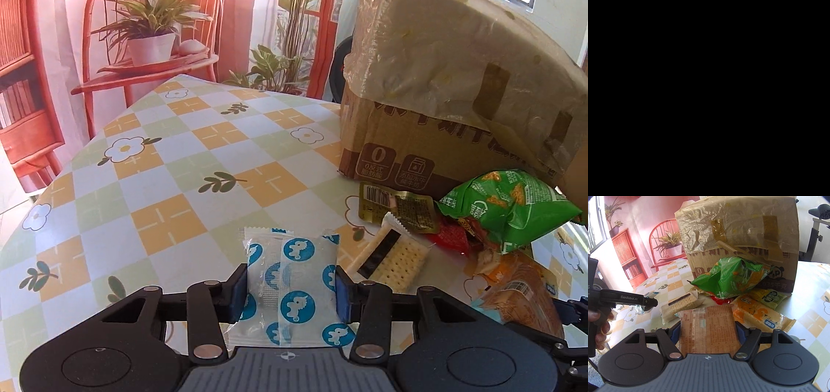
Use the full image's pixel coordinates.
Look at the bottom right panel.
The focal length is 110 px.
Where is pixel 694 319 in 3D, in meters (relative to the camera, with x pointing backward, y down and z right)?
(-0.129, 0.028, -0.016)

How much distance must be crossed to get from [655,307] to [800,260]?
3.605 feet

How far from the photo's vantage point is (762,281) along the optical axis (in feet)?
0.779

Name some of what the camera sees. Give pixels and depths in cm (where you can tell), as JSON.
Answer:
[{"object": "flat orange-brown packet", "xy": [709, 327], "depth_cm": 12.0}, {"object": "exercise bike", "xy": [817, 226]}]

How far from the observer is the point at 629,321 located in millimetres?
271

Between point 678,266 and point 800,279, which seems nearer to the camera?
point 800,279

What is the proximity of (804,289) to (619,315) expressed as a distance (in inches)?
23.01

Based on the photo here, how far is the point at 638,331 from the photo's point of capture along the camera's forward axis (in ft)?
0.252

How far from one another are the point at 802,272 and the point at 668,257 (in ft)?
3.092

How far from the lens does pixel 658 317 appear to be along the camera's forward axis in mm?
259

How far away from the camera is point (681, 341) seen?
108 millimetres

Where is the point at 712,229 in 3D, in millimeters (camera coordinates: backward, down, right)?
(-219, -145, 9)

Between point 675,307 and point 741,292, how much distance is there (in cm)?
14.7

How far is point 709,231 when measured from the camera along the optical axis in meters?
0.225

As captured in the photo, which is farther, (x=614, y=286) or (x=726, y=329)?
(x=614, y=286)

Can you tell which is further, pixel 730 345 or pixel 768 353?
pixel 730 345

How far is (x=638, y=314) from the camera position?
29.0 centimetres

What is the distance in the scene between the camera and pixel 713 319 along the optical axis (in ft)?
0.419
